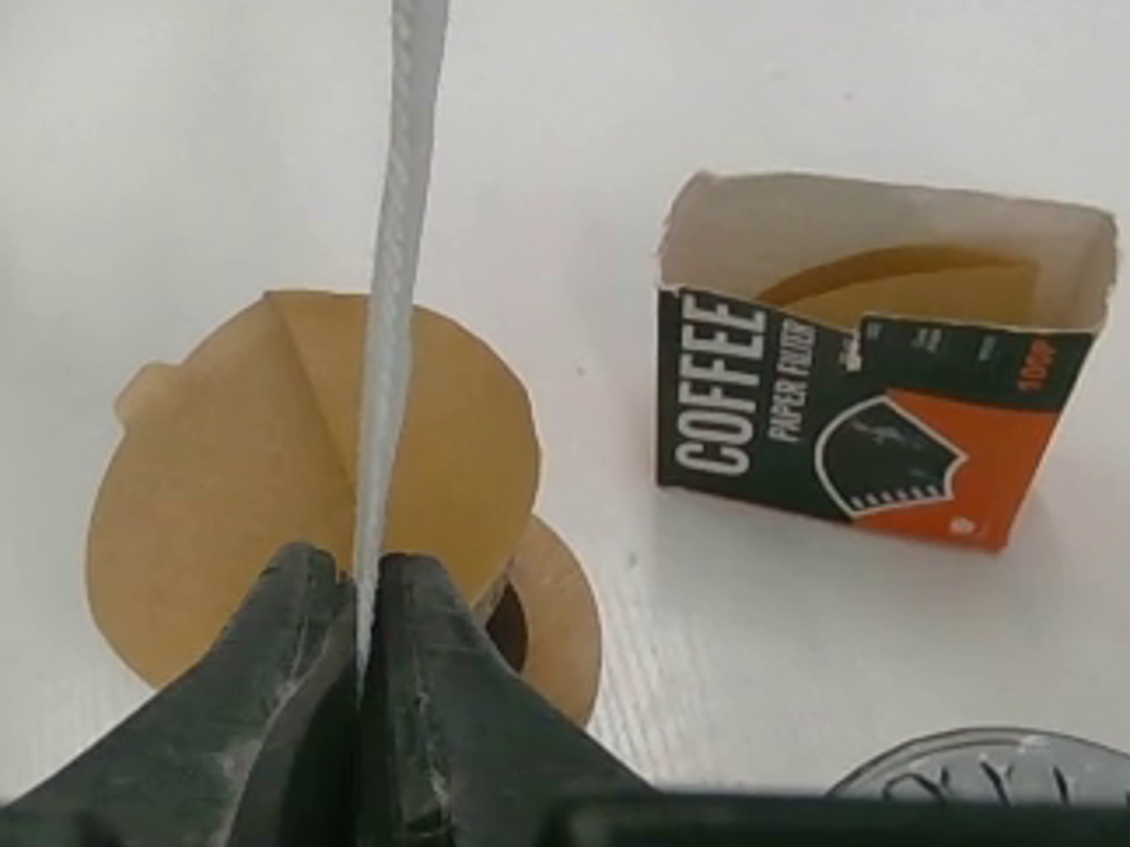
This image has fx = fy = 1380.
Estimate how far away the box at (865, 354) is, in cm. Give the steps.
Physical span ≈ 13.0 cm
Edge pixels: (658, 327), (1074, 383)
Span in the image = √((1074 - 658)² + (383 - 327)²) = 420 px
Distance from the camera = focal length × physical span / span in the image = 1380 × 13.0 / 420 = 42.7 cm
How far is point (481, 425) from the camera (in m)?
0.310
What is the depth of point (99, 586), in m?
0.308
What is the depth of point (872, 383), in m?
0.455
